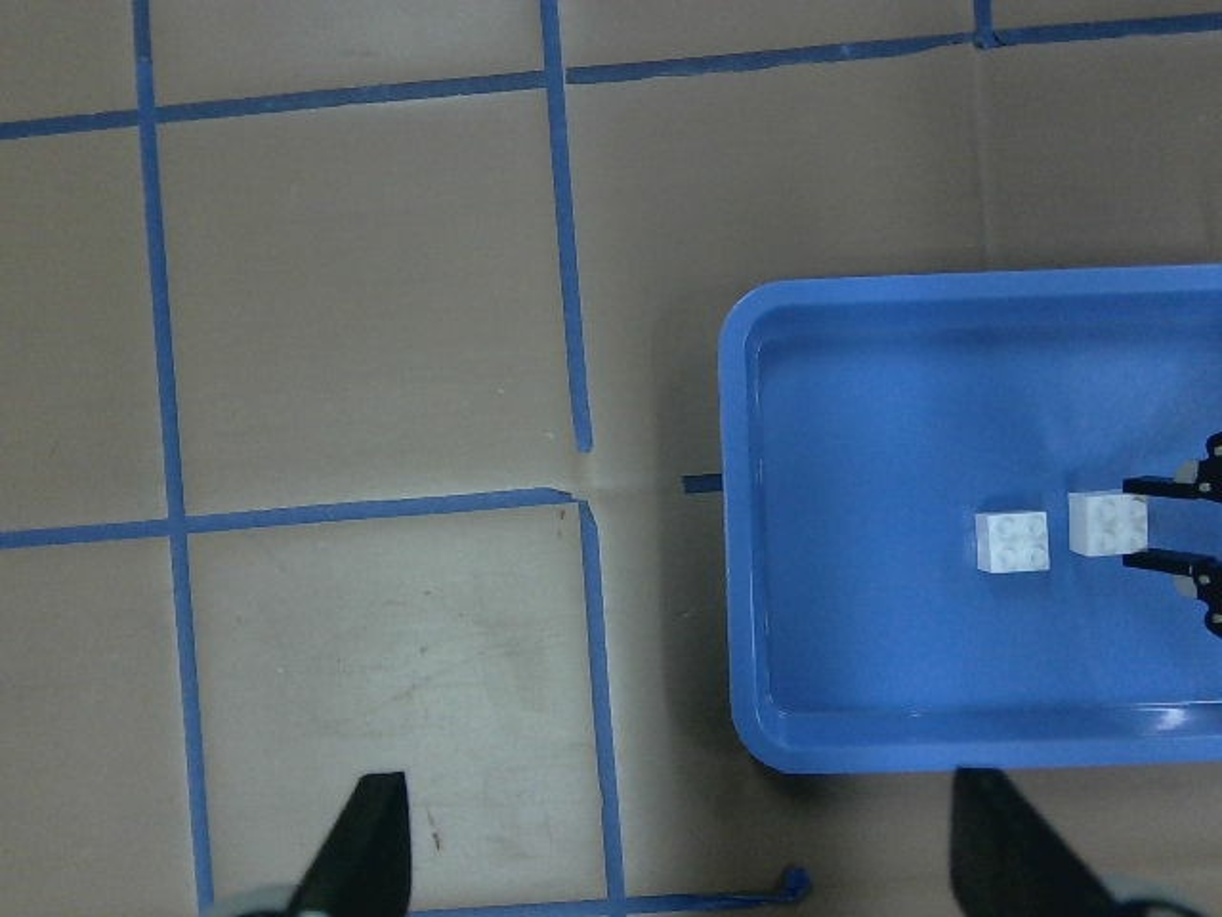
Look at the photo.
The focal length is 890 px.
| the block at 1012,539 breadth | 4 cm |
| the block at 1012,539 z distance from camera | 48 cm |
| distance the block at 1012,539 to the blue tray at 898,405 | 10 cm |
